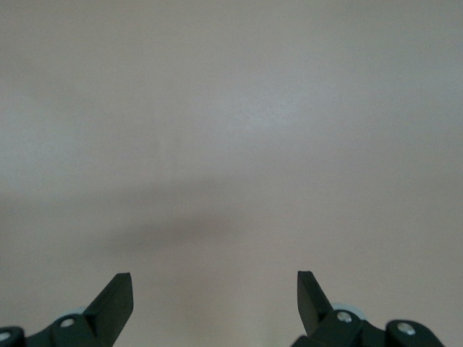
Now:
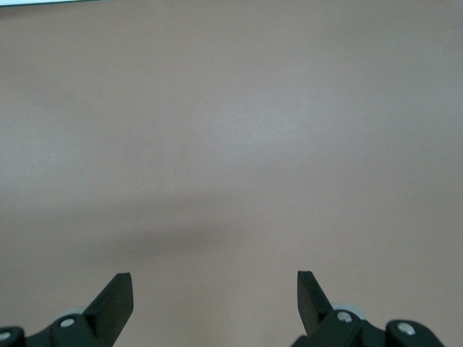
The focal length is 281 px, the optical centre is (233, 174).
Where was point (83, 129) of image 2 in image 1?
[74, 117]
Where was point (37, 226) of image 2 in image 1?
[32, 220]
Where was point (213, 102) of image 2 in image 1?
[208, 86]
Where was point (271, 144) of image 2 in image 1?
[271, 129]
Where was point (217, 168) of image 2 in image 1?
[215, 155]
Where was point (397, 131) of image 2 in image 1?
[402, 113]
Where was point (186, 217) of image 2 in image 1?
[184, 206]
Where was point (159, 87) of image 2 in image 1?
[152, 71]
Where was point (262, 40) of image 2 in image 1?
[259, 18]
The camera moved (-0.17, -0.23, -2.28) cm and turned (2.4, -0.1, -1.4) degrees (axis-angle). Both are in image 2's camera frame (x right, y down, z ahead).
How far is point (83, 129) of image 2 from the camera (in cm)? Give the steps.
Match in image 1: (74, 117)
Lens distortion: small
Without the rotation = (74, 117) rotated by (-2.4, 0.1, 1.4) degrees = (77, 125)
Shift in x = 77 − 83 = -6 px, too small to triangulate
Depth ≈ 62.6 cm
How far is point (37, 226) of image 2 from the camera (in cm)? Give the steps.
Match in image 1: (32, 220)
Lens distortion: small
Without the rotation = (32, 220) rotated by (-2.4, 0.1, 1.4) degrees = (30, 227)
Shift in x = 30 − 37 = -7 px, too small to triangulate
Depth ≈ 64.4 cm
